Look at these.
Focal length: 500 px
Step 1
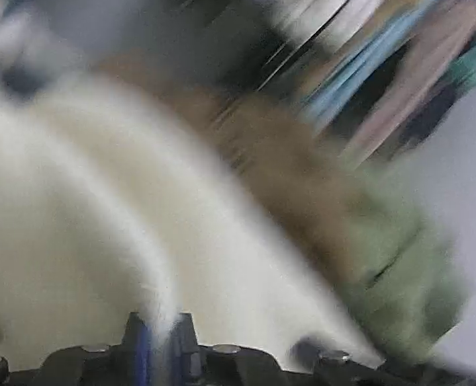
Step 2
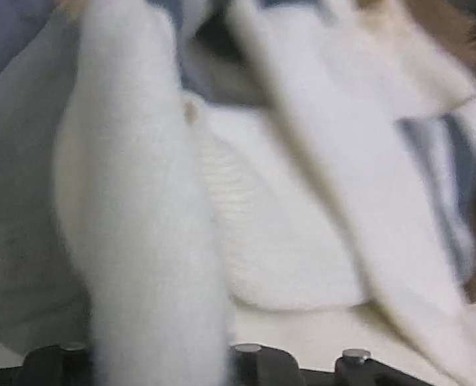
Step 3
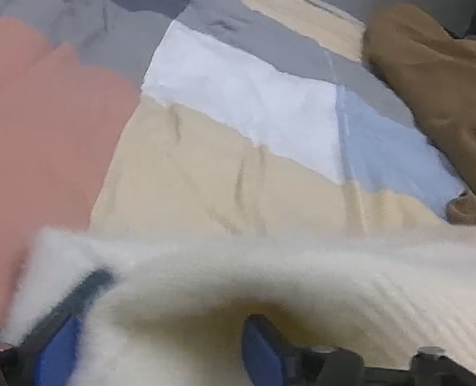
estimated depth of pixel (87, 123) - 1.0 feet
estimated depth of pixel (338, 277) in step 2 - 1.0 feet
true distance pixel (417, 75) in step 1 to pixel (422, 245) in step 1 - 4.1 feet
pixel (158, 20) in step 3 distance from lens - 1.6 feet
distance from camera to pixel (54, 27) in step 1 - 7.5 feet
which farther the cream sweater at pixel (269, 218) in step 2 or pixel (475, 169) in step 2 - Pixel (475, 169) in step 2
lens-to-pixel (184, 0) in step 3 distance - 1.8 feet
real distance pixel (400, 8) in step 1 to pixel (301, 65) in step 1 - 1.5 feet
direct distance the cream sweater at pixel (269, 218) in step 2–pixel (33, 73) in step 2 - 0.5 feet
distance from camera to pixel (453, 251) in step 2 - 1.5 feet
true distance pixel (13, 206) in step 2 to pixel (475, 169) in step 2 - 1.7 feet
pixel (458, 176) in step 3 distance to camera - 1.6 feet
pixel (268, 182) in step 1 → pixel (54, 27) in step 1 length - 6.7 feet
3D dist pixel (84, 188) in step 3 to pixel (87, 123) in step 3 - 0.2 feet
